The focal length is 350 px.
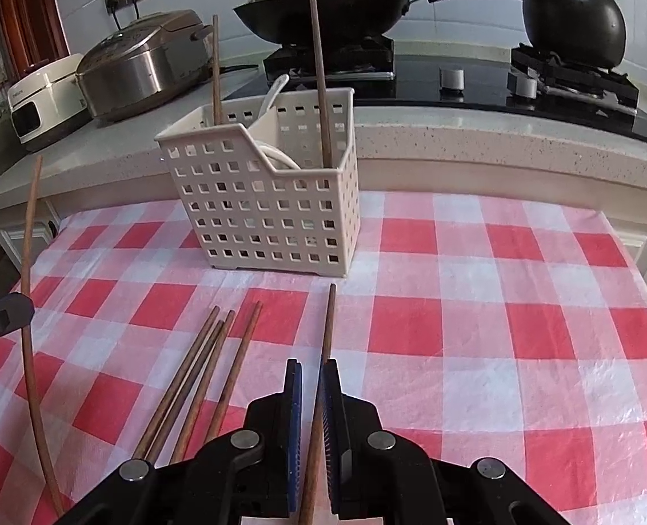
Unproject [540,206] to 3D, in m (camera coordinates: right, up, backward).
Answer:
(0.266, 0.072, -0.369)

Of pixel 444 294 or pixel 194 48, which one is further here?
pixel 194 48

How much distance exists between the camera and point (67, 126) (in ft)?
2.384

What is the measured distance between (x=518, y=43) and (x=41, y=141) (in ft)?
4.248

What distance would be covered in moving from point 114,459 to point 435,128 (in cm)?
41.1

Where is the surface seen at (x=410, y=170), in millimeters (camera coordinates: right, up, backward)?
(99, 105, -386)

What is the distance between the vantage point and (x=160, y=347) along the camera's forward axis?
27.5cm

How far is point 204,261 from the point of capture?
35.9 centimetres

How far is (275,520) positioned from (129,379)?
169mm

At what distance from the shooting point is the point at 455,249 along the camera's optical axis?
12.94 inches

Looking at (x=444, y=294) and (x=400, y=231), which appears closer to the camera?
(x=444, y=294)

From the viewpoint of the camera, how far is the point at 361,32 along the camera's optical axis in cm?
47.5

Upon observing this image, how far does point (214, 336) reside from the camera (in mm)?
273

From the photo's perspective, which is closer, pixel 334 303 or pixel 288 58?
pixel 334 303

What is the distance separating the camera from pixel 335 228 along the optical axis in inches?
10.93

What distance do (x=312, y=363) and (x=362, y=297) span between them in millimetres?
75

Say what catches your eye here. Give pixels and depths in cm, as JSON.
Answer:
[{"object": "white lattice basket", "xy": [271, 194], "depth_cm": 26.8}, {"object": "chopstick", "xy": [327, 328], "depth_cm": 27.0}]

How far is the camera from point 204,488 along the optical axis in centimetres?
5.7
